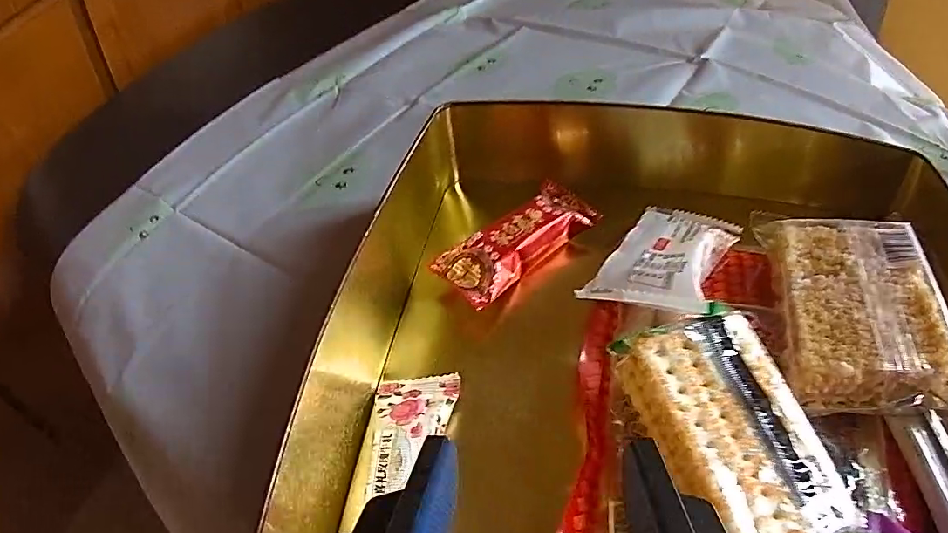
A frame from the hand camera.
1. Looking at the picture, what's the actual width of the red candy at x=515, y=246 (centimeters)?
3 centimeters
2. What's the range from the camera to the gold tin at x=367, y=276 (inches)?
8 inches
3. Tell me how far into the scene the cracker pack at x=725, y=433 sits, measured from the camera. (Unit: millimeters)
152 millimeters
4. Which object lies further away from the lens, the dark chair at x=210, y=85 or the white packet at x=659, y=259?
the dark chair
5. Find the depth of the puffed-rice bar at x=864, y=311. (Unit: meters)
0.19 meters
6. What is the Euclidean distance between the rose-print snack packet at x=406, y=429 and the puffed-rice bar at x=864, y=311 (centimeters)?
18 centimeters
